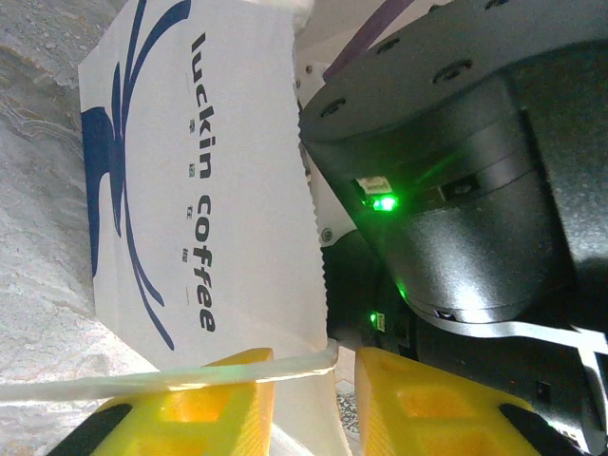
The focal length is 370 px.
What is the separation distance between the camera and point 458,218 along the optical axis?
0.065 m

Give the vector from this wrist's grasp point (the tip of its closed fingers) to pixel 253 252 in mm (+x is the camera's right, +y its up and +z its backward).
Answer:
(-20, 27, -33)

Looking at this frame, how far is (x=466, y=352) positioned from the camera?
107 mm

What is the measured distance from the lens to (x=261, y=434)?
7.5 centimetres

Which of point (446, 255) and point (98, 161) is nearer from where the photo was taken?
point (446, 255)

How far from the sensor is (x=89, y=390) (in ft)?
0.221

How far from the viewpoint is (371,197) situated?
2.70 inches

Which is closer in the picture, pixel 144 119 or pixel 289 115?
pixel 289 115

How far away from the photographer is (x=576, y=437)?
91 mm

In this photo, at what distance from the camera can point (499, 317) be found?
78 mm

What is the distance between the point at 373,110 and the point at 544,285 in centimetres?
4.8

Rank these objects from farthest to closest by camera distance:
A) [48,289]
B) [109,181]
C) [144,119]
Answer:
[48,289] > [109,181] > [144,119]

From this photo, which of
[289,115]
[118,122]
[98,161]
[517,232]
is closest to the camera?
[517,232]

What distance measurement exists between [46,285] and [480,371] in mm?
316

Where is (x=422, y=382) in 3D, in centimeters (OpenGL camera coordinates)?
(2.2, -2.9, -7.1)

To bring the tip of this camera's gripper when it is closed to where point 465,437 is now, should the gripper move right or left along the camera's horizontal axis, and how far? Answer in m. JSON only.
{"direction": "right", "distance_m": 0.023}

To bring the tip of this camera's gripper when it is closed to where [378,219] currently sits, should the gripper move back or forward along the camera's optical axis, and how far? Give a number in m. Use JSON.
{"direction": "back", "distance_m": 0.020}

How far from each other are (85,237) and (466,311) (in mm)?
317

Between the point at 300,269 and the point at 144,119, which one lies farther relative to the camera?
the point at 144,119

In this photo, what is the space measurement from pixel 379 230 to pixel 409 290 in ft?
0.070

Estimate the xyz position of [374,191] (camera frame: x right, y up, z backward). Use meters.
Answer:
(0.012, 0.007, -0.067)

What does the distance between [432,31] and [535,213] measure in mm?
44

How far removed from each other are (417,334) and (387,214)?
68mm

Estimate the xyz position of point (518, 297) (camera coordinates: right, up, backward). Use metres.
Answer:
(0.042, -0.014, -0.074)

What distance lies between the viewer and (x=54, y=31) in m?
0.283

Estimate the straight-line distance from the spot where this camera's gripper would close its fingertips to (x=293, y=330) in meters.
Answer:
0.021

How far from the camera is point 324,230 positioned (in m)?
0.178
